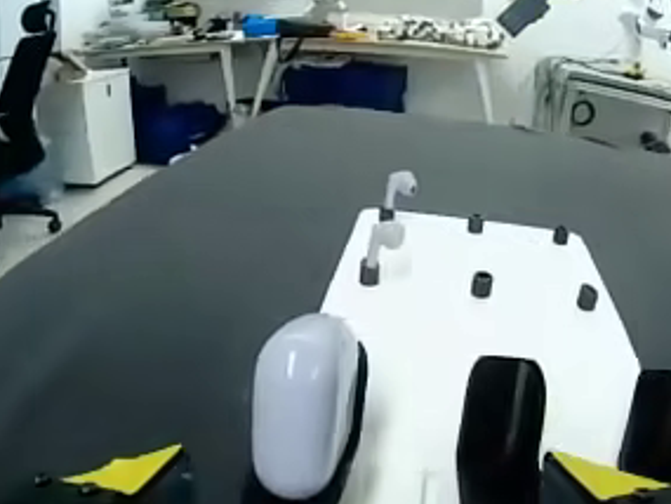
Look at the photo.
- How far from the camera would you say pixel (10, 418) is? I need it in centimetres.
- 17.9 centimetres
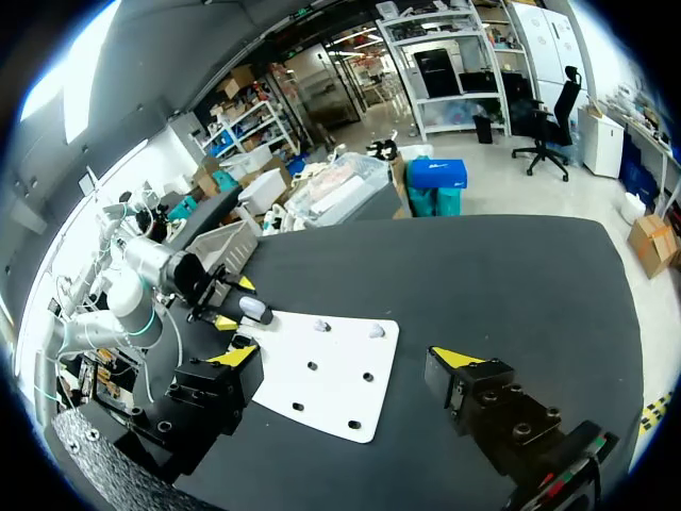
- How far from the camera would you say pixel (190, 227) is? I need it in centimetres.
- 132.9 centimetres
